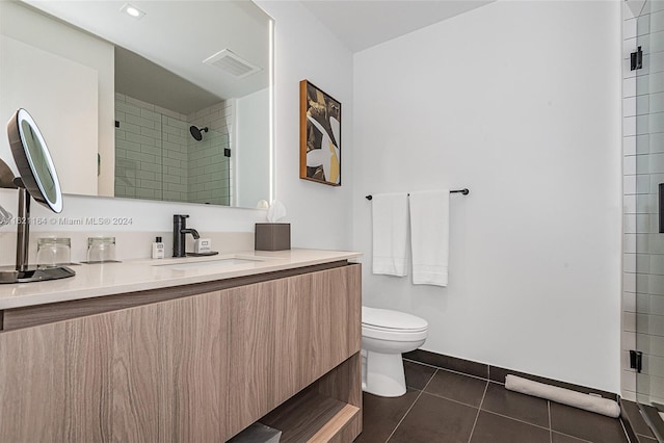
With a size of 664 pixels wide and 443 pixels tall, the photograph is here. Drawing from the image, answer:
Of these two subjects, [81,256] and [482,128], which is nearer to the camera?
[81,256]

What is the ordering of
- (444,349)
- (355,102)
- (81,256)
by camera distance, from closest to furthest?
(81,256), (444,349), (355,102)

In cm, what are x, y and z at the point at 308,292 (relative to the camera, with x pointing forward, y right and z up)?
(115, -9, -26)

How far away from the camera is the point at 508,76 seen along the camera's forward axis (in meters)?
1.97

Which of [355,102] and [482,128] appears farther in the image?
[355,102]

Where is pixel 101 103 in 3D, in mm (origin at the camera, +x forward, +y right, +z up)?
(1145, -825, 422)

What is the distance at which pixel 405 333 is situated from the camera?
165cm

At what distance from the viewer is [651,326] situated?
1443mm

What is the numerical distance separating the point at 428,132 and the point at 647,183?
46.4 inches

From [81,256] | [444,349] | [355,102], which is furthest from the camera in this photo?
[355,102]

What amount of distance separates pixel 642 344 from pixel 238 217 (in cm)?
205

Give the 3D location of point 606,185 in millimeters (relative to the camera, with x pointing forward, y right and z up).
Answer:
(1695, 1447, 189)

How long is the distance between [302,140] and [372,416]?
1.58 metres

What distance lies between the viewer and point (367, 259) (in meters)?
2.49

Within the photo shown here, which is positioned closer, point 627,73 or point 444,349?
point 627,73

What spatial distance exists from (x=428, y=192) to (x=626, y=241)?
103 centimetres

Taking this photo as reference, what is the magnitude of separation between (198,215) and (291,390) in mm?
844

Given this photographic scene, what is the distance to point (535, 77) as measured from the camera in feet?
6.22

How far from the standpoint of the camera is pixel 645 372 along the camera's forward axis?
1490 millimetres

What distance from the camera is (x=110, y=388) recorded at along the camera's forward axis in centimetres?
63

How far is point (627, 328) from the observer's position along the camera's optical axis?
161 centimetres

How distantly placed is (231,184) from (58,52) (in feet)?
2.55

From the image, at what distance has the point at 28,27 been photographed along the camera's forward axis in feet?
3.27
